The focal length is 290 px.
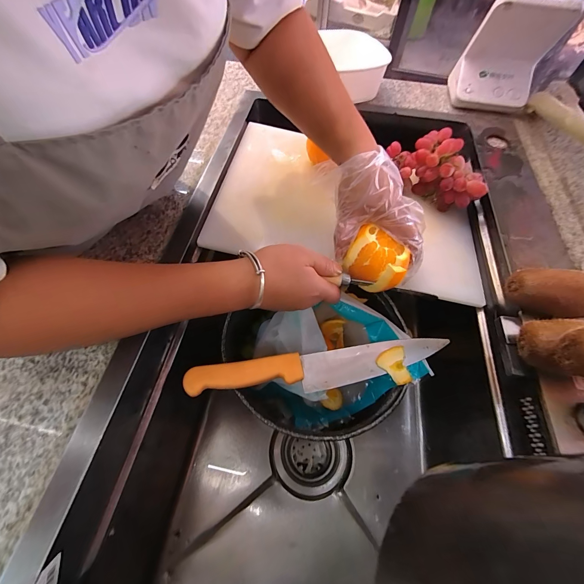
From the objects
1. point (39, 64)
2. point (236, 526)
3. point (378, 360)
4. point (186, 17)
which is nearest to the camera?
point (39, 64)

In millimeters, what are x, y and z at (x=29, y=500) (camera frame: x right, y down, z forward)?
(-190, 151, 208)

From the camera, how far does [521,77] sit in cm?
46.0

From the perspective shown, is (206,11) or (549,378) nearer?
(206,11)

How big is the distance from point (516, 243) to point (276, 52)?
35.6 centimetres

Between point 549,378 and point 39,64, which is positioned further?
point 549,378

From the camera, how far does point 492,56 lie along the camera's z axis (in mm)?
452

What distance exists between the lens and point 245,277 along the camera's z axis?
25.5 cm

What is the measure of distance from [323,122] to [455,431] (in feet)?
1.35

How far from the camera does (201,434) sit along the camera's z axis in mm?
416

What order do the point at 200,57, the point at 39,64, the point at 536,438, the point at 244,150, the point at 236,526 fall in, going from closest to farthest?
the point at 39,64, the point at 200,57, the point at 536,438, the point at 236,526, the point at 244,150

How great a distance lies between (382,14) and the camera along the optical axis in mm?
2040

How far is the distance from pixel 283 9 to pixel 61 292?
0.33 m

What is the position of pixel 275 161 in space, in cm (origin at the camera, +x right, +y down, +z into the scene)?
(-2.6, -20.3, 44.7)

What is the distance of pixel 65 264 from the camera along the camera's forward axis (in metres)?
0.22

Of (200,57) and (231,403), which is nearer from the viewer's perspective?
(200,57)

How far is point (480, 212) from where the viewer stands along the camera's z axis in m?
0.39

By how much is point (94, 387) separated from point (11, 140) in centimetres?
19.5

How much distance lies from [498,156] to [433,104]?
0.16m

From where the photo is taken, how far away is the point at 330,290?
0.976ft

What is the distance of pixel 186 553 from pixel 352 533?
21.1 centimetres

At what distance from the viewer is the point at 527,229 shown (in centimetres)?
36.3

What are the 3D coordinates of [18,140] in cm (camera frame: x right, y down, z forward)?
(-13.0, -7.2, 13.7)
